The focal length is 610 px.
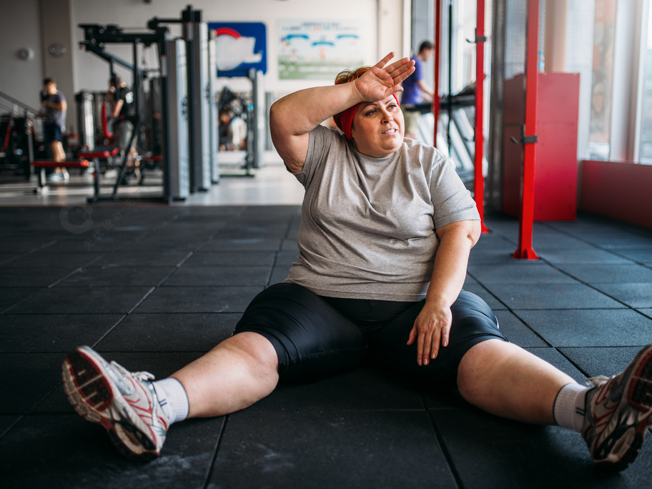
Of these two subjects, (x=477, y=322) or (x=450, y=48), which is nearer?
(x=477, y=322)

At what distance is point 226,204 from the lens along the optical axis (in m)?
6.02

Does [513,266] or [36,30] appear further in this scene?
[36,30]

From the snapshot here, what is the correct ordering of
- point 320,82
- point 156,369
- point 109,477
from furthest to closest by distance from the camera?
point 320,82, point 156,369, point 109,477

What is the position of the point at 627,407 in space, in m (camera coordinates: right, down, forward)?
(0.53, 0.29, 1.07)

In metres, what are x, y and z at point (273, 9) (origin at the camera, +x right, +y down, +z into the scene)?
(-1.11, -4.95, 12.78)

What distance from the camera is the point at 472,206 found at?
160 cm

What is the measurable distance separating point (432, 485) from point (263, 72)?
1265cm

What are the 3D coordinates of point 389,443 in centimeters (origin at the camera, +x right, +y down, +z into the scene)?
(14, 43, 130)

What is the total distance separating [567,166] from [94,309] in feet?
12.2

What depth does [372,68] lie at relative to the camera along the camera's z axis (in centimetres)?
146

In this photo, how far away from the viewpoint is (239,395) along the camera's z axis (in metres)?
1.37

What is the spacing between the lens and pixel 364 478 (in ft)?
3.79

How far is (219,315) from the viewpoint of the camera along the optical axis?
2286mm

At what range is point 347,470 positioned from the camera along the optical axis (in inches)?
46.7

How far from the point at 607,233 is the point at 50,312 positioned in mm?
3543

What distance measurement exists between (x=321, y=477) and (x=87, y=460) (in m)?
0.47

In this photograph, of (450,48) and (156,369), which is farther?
(450,48)

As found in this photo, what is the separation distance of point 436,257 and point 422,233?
0.07m

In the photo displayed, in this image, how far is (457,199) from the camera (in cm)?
157

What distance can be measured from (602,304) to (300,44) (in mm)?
11484

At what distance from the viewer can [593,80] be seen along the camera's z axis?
5129 millimetres

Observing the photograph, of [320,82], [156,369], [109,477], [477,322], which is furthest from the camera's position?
[320,82]
